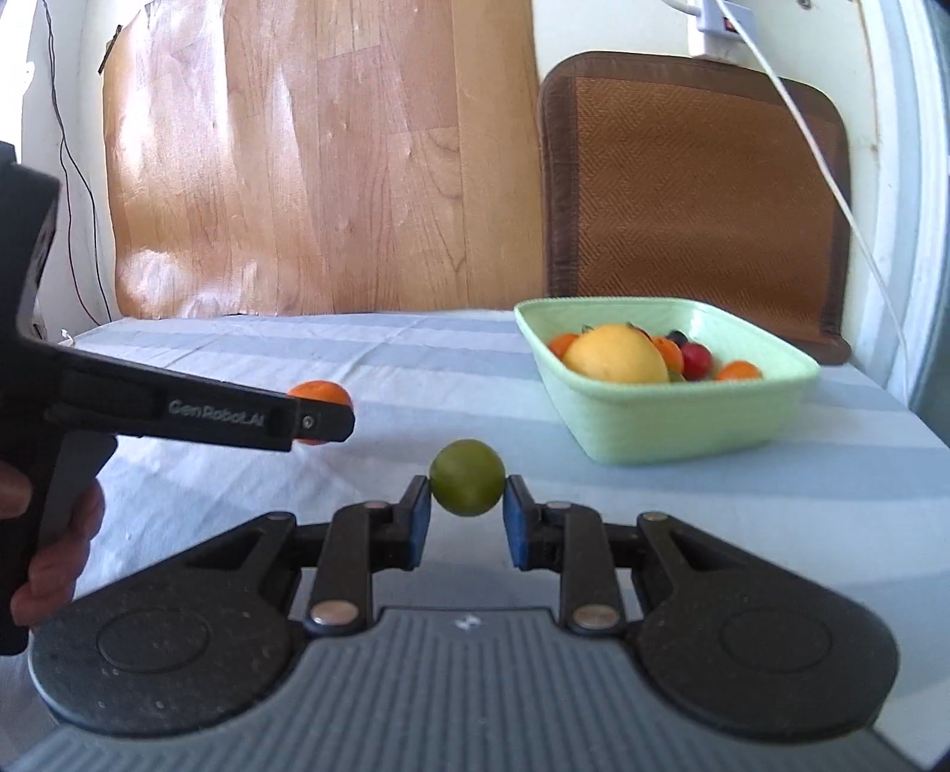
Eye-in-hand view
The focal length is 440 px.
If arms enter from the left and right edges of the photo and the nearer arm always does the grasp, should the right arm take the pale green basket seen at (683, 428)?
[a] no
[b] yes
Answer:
[b] yes
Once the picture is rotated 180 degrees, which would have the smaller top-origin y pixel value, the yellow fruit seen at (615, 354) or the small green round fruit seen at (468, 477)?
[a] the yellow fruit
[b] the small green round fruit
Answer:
[b] the small green round fruit
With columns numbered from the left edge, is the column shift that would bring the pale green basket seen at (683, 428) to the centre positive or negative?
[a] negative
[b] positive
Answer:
[a] negative
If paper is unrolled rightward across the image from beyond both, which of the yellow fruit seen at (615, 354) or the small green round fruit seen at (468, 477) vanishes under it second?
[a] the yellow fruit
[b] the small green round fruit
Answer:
[a] the yellow fruit
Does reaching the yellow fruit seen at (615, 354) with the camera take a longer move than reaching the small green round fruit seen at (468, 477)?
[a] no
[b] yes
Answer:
[b] yes
